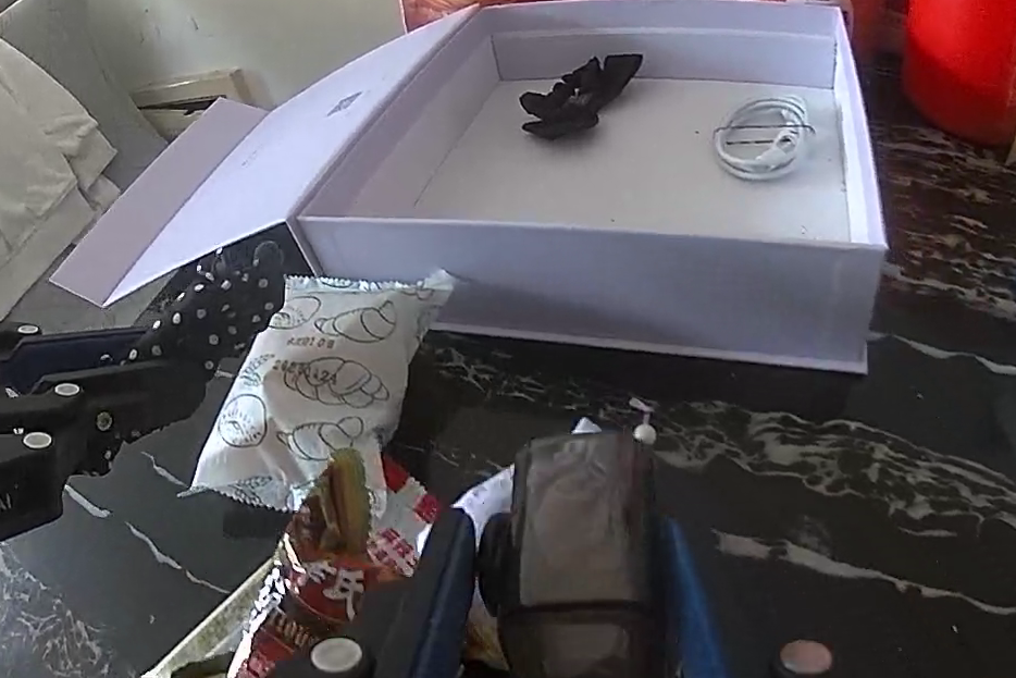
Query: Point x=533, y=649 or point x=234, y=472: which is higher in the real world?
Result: point x=533, y=649
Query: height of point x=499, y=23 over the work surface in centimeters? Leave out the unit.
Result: 4.8
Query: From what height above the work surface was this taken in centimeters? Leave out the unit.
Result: 20.0
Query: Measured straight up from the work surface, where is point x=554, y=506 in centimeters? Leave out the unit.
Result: 9.5
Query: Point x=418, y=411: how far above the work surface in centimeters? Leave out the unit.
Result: 0.0
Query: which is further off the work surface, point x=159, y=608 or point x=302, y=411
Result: point x=302, y=411
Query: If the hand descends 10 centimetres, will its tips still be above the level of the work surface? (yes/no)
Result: no
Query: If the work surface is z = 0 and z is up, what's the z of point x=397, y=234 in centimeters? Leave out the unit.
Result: 5.4
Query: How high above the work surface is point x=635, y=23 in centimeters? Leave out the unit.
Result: 4.4
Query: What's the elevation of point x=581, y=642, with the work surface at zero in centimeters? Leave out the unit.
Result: 8.8
